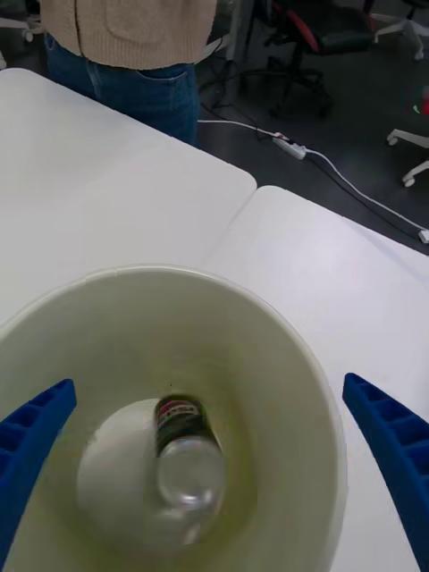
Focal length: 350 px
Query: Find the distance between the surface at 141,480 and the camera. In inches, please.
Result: It's roughly 13.9in from the lens.
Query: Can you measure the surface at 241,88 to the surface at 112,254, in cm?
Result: Estimated: 242.5cm.
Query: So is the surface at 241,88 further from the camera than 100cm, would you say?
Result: yep
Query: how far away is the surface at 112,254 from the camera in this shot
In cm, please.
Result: That's 52.0cm.
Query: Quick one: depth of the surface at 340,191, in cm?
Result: Its depth is about 200.9cm.
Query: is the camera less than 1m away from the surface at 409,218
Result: nope
